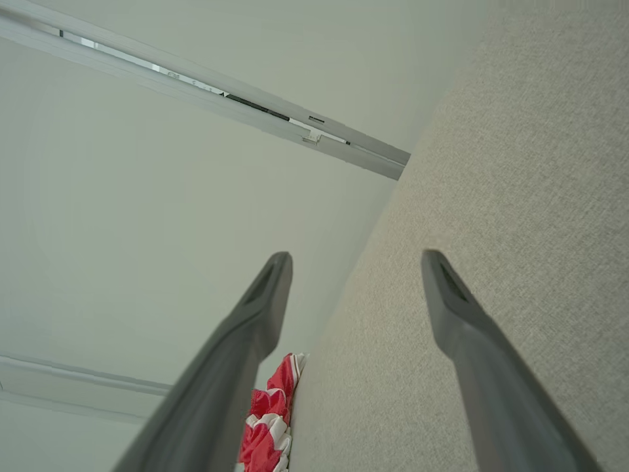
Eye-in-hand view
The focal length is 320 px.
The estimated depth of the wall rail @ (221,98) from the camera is 70.9 centimetres.
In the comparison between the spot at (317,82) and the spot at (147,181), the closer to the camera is the spot at (317,82).
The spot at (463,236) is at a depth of 25.6 centimetres.
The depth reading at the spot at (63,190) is 80.1 centimetres.
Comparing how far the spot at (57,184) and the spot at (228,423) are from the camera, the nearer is the spot at (228,423).
